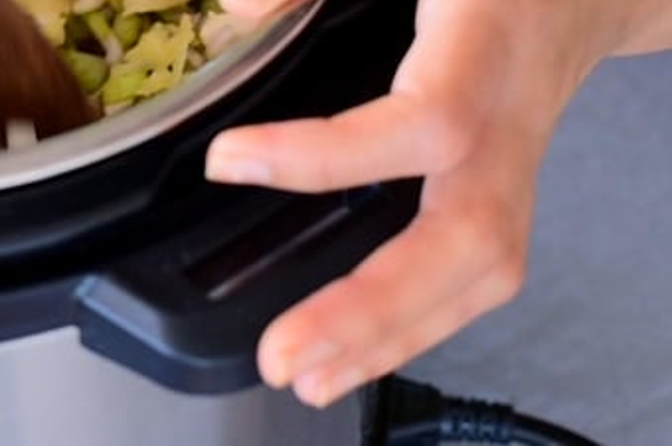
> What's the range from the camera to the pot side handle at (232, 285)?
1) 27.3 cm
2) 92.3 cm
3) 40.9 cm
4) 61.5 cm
4) 61.5 cm
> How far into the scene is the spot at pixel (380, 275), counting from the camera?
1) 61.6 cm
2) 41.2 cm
1) 61.6 cm
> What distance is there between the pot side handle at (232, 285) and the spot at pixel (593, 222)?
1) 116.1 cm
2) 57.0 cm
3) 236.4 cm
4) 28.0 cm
4) 28.0 cm
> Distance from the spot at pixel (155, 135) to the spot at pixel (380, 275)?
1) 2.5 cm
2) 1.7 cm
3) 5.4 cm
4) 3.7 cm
3) 5.4 cm
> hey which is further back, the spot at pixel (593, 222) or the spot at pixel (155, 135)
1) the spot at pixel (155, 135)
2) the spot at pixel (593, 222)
2) the spot at pixel (593, 222)
